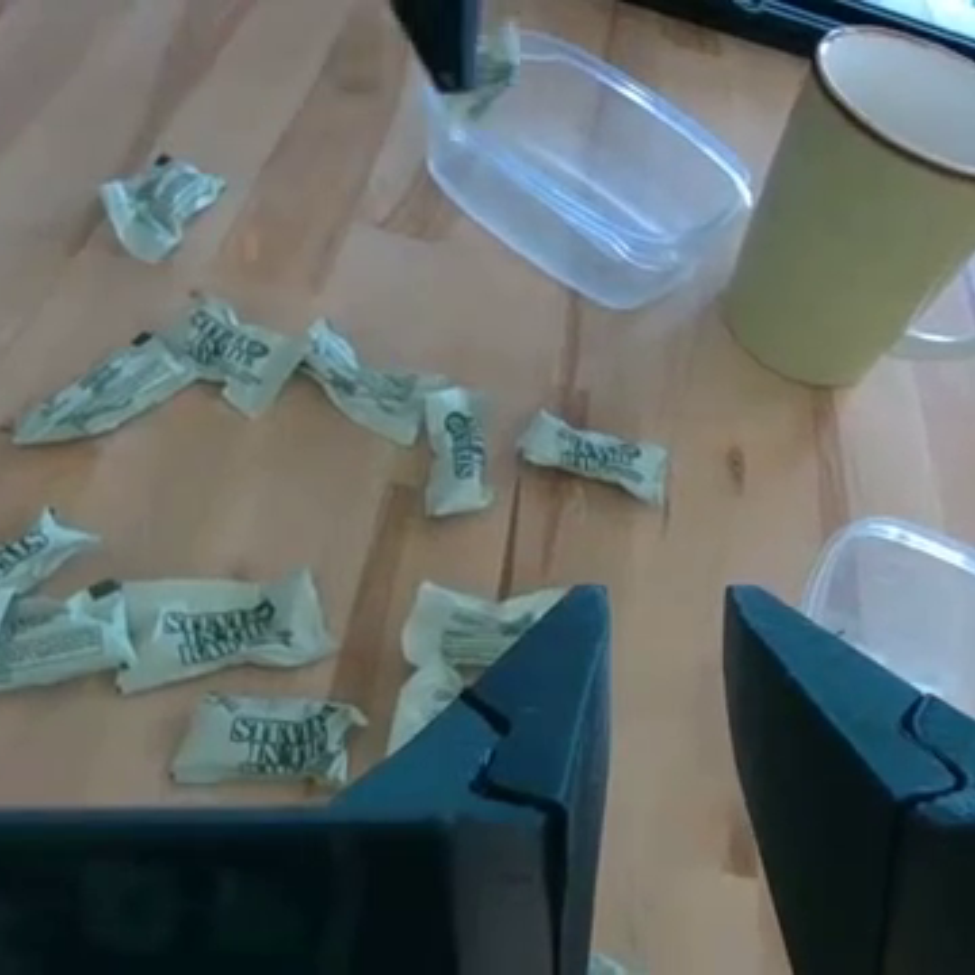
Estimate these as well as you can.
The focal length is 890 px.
Rotate the picture so its right edge becomes the top. Is the packet located at <261, 735> now below or above the cup? Format: JSON
=> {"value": "below"}
If you covered the half of the photo that doesn't show the packet located at <261, 735>, which half would stay visible, left or right? Format: JSON
=> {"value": "left"}
With a single light equally far from each, which of the packet located at <261, 735> or the cup would shade a tinier patch of the surface behind it? Format: JSON
=> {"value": "the packet"}
If a loop walks image rows from top to bottom, which of the cup or the packet located at <261, 735> does it hit last? Format: JSON
=> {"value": "the packet"}
